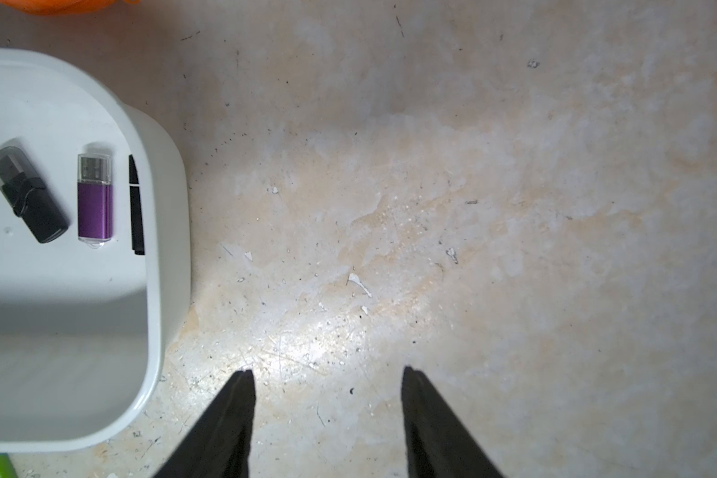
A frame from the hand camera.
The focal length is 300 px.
**Question:** depth from camera for the purple drive at (95, 165)
Report lengths in centimetres. Number only.
**Answer:** 18.1

**Question:** Figure out the length of the purple drive at (95, 165). Report lengths in centimetres. Number only.
**Answer:** 5.4

